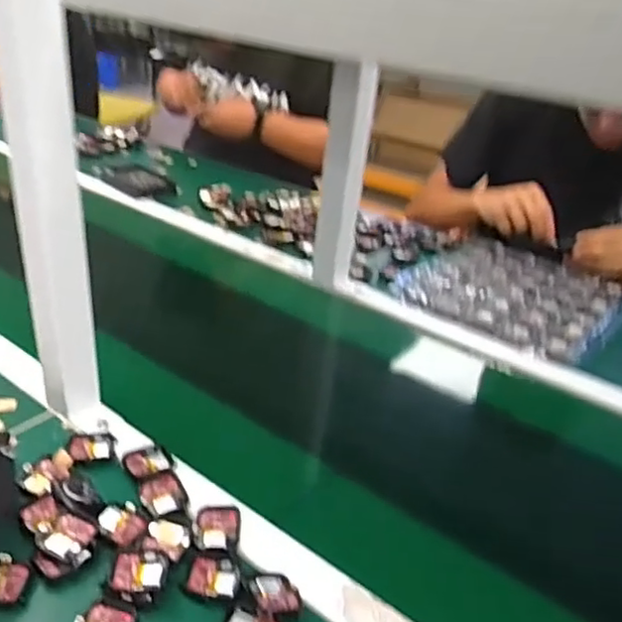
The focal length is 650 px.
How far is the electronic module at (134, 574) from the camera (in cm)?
48.7
